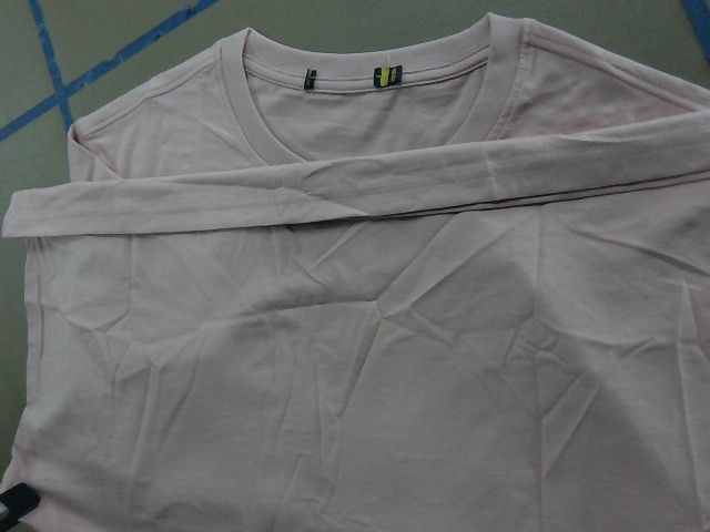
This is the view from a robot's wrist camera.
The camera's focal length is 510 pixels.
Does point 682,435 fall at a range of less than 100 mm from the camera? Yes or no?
no
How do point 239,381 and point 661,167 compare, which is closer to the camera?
point 661,167
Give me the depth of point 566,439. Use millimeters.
267 mm
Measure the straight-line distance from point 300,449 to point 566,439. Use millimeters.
154 mm
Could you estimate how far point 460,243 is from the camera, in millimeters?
287 mm
